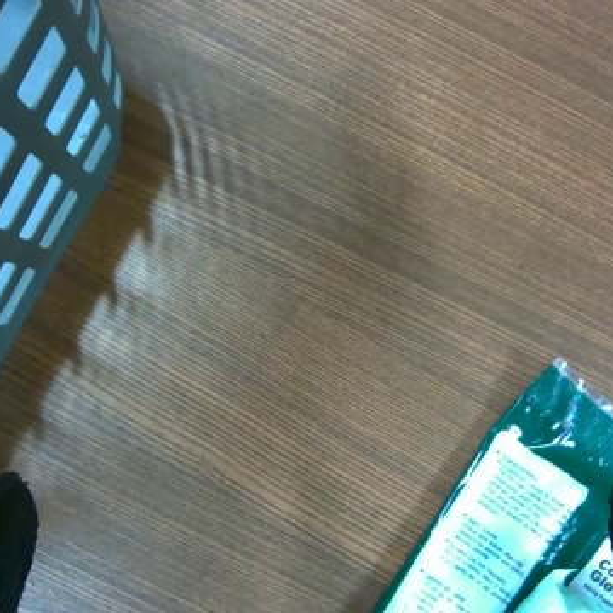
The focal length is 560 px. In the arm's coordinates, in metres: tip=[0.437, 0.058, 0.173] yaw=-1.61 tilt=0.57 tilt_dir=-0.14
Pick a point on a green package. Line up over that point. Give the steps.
Green package: pixel (513, 554)
Where the gripper would land: (296, 417)
Offset right in the image ≈ 0.107 m
Offset up in the image ≈ -0.065 m
Image right, in the arm's axes = (cos(yaw), sin(yaw)) = (cos(-1.61), sin(-1.61)) = (-0.039, -0.999)
Image up, in the arm's axes = (-sin(yaw), cos(yaw)) = (0.999, -0.039)
Move = offset right × image right + offset up × image up = 0.107 × (-0.039, -0.999) + (-0.065) × (0.999, -0.039) = (-0.069, -0.104) m
New position = tip + move = (0.437, 0.058) + (-0.069, -0.104) = (0.368, -0.046) m
Length of the move = √((-0.069)² + (-0.104)²) = 0.125 m
Lined up already (within 0.02 m)? 0.125 ≥ 0.02, so no
